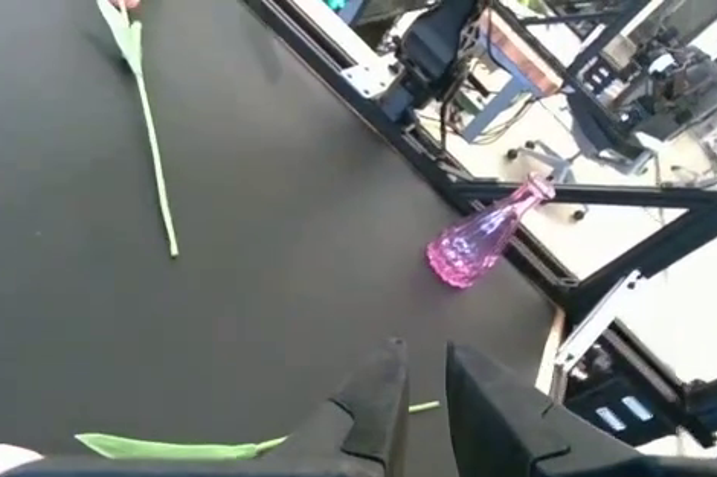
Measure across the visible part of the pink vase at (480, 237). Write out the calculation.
Real size ≈ 15.5 cm
Opposite edges: (437, 275), (549, 177)
Size in pixels = sqrt((549 - 437)^2 + (275 - 177)^2) = 149 px
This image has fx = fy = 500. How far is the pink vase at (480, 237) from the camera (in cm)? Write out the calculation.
Distance from the camera = focal length * real size / size in pixels = 500 * 15.5 / 149 = 52.0 cm
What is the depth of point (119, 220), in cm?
36.0
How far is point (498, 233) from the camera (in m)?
0.516
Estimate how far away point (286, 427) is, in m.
0.345
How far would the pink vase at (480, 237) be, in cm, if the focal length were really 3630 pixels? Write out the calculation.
Distance from the camera = focal length * real size / size in pixels = 3630 * 15.5 / 149 = 377.6 cm
